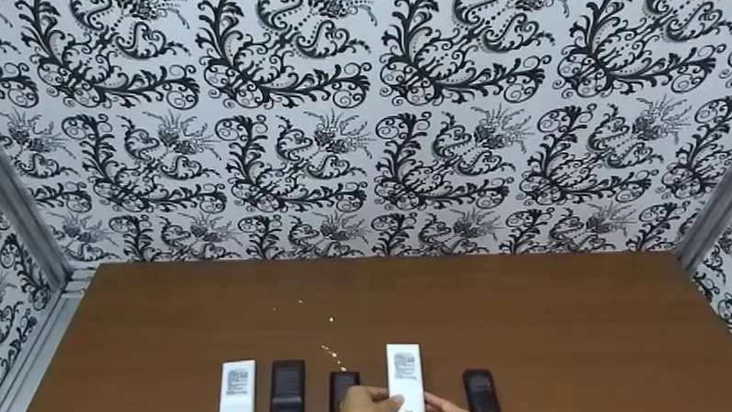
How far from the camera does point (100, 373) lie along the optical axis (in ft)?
2.32

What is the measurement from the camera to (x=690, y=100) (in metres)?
0.74

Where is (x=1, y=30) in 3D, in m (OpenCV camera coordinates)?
(-0.478, -0.229, 0.616)

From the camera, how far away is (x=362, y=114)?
2.306 feet

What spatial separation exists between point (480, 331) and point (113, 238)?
0.68m

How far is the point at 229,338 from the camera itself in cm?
76.3

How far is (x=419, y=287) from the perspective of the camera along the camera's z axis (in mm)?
862

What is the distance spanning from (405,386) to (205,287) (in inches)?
16.43

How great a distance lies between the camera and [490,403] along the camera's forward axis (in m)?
0.67

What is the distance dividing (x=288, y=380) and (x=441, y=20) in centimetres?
53.4

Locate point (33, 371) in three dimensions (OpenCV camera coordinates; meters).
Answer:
(-0.545, 0.270, 0.729)

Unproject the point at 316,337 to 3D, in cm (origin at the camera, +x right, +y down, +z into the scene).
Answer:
(-8.2, 21.7, 77.3)

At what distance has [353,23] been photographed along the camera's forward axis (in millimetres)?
614

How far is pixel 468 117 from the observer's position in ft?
2.36

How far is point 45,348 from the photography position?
2.500ft
